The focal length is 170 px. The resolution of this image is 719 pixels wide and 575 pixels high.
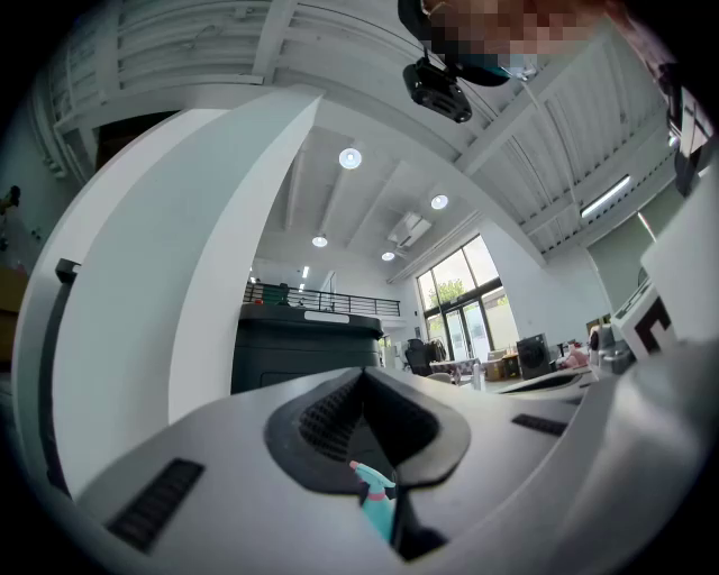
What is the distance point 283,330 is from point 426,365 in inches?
83.33

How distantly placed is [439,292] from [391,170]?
4.281m

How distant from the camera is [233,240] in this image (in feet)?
0.746

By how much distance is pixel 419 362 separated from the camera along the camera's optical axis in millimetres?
2090

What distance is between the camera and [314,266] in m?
6.048

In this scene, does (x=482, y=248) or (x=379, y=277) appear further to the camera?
(x=379, y=277)

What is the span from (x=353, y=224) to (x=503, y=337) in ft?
19.029

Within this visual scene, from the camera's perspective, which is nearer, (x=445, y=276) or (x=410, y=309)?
(x=445, y=276)

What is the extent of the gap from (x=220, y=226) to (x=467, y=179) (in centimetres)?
189.3

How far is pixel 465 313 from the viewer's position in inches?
189.60

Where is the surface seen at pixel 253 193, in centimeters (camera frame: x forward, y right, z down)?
(26.8, -20.2, -17.5)

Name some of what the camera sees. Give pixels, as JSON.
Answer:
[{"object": "teal spray bottle", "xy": [376, 509]}]

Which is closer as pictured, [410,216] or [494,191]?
[494,191]

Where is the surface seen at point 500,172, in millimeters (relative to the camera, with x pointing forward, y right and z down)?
(1395, 1625, -1311)

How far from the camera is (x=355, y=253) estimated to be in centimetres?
686.7

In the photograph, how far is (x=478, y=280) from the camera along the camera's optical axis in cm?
450.3

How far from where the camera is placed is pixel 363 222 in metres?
5.446

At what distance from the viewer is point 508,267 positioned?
3.583 m
